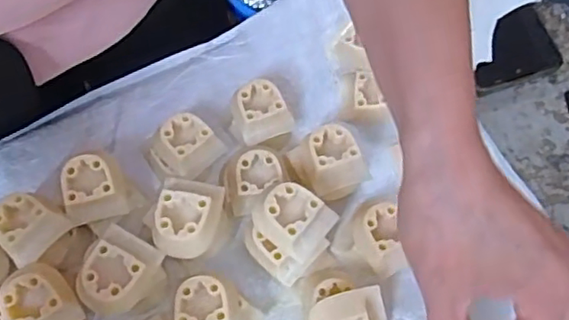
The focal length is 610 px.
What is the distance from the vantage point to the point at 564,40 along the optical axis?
1.576 feet

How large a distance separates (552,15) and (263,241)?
0.31 m

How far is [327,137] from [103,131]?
0.17 meters

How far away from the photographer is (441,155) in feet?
0.86

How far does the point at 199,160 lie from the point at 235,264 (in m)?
0.07

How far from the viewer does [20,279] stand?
1.165ft

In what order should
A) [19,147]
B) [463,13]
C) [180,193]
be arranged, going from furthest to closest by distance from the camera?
[19,147] → [180,193] → [463,13]

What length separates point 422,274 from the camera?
269 millimetres

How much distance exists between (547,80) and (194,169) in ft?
0.91

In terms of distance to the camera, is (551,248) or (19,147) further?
(19,147)

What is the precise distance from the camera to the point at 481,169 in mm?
262

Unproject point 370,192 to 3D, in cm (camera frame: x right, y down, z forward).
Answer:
(6.0, 2.3, 43.0)

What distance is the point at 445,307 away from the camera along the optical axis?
264 mm

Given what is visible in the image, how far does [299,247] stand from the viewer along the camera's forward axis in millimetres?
359

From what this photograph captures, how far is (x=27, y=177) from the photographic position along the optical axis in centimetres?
42.9

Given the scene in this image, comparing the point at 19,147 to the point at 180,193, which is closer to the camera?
the point at 180,193

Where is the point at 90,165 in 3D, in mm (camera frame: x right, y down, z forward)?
(-122, 3, 383)

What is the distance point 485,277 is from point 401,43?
108mm

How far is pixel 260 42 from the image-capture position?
46.8 cm

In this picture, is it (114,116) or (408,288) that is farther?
(114,116)

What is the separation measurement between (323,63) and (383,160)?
8.9cm

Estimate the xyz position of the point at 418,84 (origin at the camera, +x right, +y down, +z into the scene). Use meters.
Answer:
(0.059, -0.034, 0.269)

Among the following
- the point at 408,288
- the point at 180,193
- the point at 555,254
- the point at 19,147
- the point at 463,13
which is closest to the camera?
the point at 555,254
